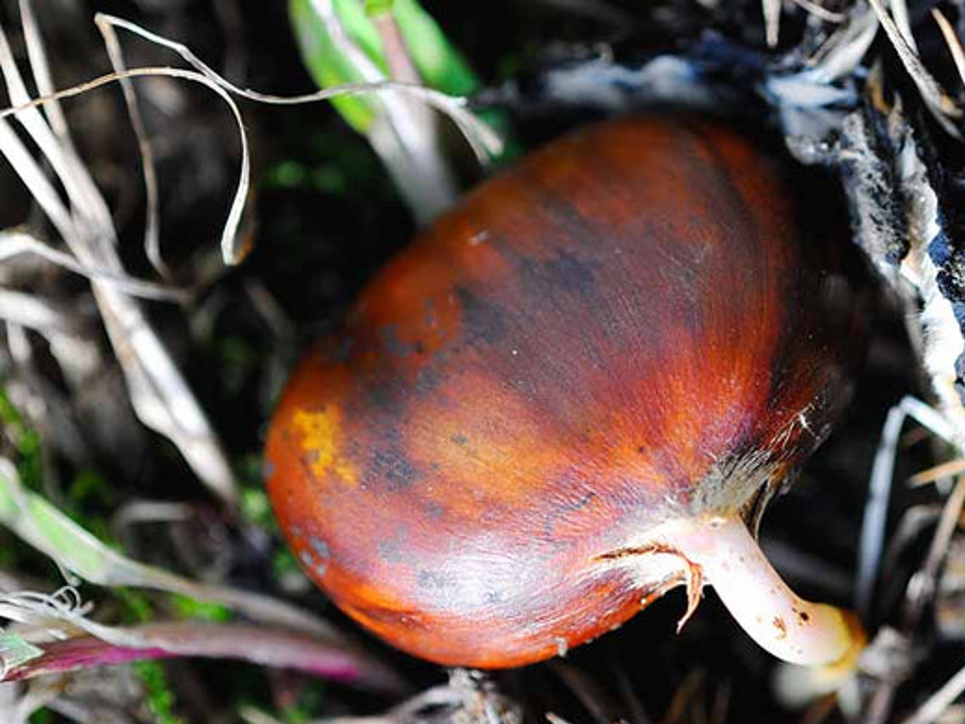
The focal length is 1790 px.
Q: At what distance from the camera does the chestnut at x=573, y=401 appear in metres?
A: 0.078m
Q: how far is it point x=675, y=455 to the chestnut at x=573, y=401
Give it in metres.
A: 0.005m
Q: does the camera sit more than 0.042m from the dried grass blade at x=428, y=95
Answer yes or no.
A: yes
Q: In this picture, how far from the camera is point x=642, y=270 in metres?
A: 0.080m
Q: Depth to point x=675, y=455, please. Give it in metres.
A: 0.077m
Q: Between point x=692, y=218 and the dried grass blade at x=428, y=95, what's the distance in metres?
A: 0.014m
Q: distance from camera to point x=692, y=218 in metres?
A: 0.081m
